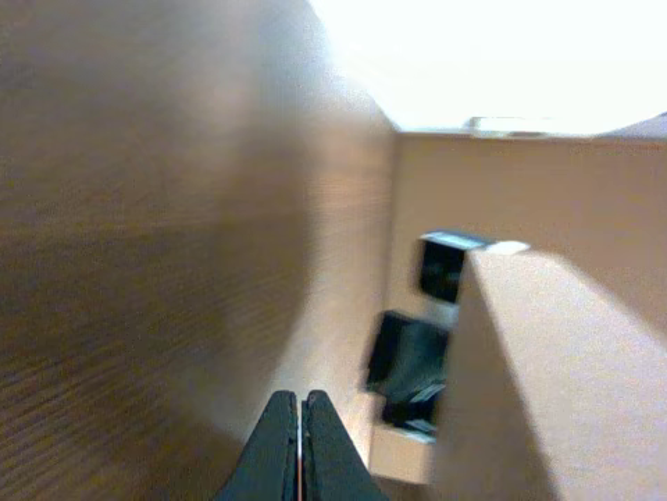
What's the 3D distance the point at (84, 256) to the point at (325, 49)? [centimeters]
Answer:
26.8 cm
Does the point at (229, 92) appear deeper in the image than the point at (3, 472)? Return a boolean.
Answer:
true
The point at (84, 256) vs the point at (7, 100), which is nearer the lens?
Answer:
the point at (7, 100)
